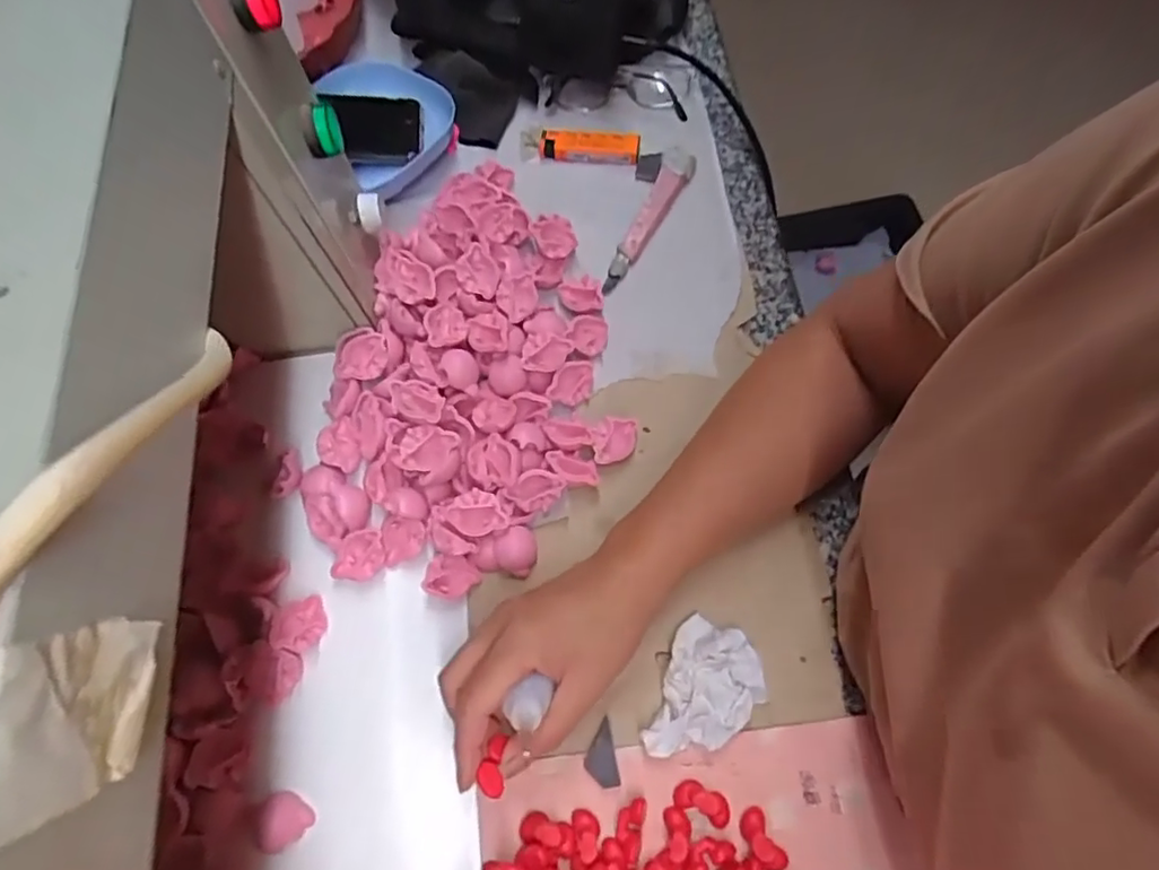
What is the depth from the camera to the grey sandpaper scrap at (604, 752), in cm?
37.6
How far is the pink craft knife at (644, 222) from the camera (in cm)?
50.5
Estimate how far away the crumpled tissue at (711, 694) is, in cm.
38.0
